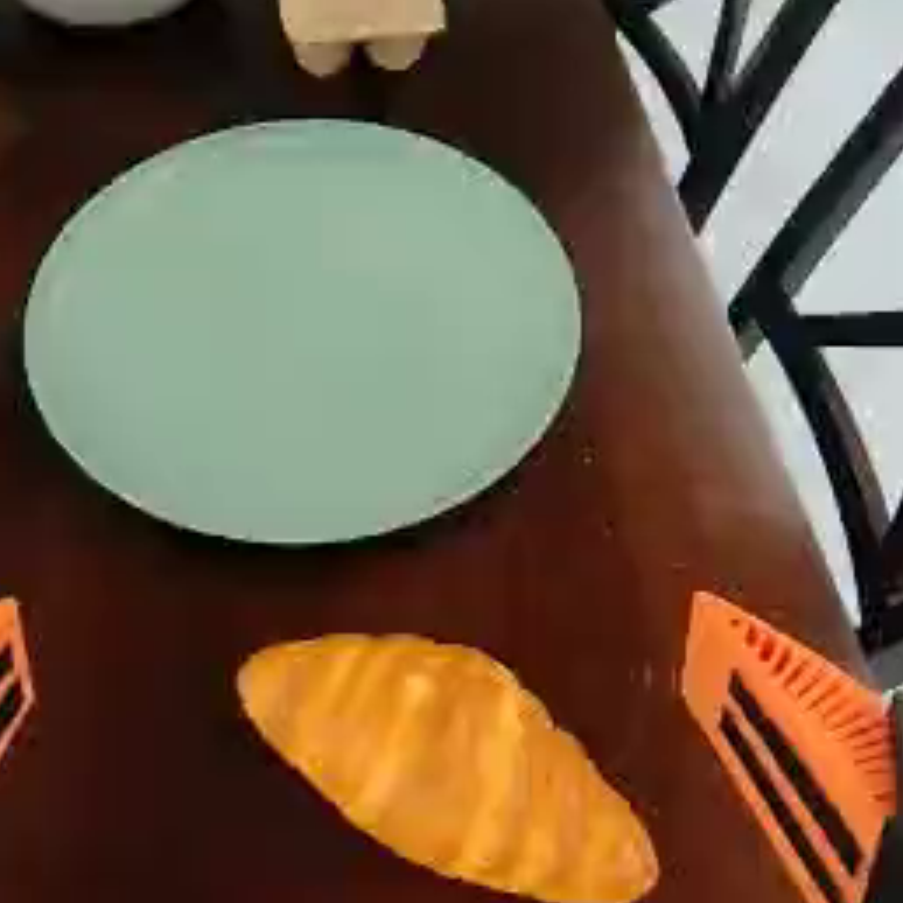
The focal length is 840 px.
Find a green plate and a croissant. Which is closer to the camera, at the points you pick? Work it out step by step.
Green plate: pixel (302, 330), depth ≈ 39.4 cm
Croissant: pixel (418, 733), depth ≈ 25.4 cm
Compare the depths: 25.4 < 39.4
Answer: croissant
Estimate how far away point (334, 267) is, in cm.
41.3
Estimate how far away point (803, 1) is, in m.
0.690
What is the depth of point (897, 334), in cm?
59.6
